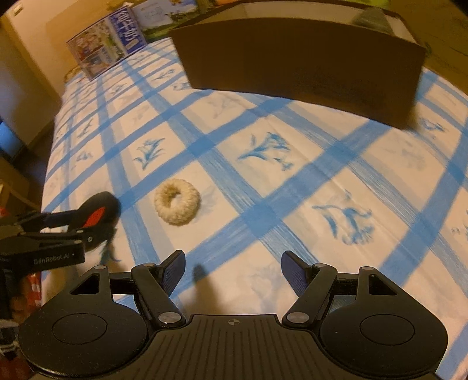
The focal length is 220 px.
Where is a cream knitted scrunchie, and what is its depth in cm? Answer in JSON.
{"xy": [182, 212], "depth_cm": 19.8}
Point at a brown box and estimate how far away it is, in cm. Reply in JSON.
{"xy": [299, 50], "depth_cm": 19.7}
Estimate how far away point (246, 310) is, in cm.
15.4
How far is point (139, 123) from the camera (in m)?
0.32
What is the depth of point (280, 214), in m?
0.19
